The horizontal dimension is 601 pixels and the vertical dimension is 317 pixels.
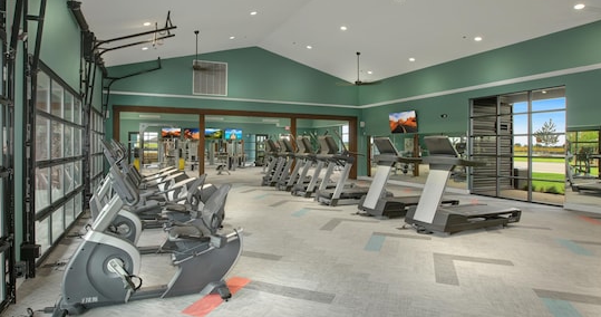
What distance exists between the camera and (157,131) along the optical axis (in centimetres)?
2204

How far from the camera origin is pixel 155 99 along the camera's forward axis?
11806 mm

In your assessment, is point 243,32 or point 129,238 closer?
point 129,238

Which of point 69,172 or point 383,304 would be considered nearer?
point 383,304

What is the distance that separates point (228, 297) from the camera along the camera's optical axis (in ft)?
9.36

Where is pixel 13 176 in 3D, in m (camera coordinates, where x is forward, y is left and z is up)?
(2.71, 2.19, -0.14)

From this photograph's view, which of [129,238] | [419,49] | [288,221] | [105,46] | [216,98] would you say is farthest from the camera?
[216,98]

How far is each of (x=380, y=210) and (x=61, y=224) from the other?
16.1 ft

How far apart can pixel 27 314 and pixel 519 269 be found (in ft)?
14.3

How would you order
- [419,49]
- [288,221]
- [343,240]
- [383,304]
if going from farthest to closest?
[419,49] → [288,221] → [343,240] → [383,304]

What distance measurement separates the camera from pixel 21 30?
309cm

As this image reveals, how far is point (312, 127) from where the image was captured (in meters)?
24.0

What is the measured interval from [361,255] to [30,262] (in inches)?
130

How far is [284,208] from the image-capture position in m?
7.50

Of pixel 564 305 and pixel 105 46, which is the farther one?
pixel 105 46

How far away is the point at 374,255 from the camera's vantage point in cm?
426

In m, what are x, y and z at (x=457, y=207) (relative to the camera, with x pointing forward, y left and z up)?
(6.09, -2.53, -0.79)

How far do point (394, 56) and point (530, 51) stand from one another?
11.8 ft

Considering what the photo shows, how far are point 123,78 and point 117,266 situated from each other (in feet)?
32.9

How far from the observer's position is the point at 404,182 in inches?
496

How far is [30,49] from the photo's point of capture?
339cm

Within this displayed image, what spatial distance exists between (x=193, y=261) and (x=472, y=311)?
216 centimetres

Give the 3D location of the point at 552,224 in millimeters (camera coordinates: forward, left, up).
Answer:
(6205, -4091, -1085)
